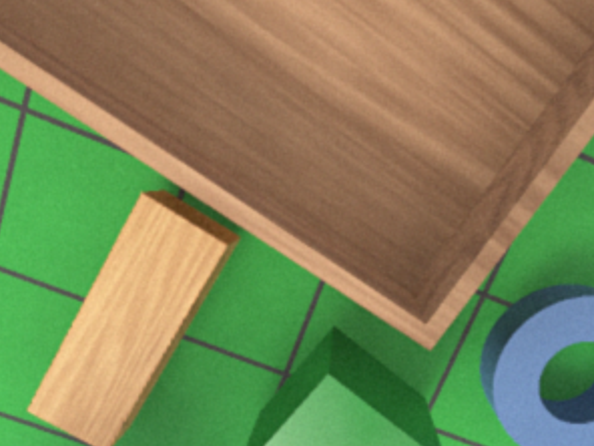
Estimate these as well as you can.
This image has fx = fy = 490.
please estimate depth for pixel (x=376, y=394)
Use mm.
149 millimeters

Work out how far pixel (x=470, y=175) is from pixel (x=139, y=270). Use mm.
118 millimeters

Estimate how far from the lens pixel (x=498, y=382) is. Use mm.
160 millimeters

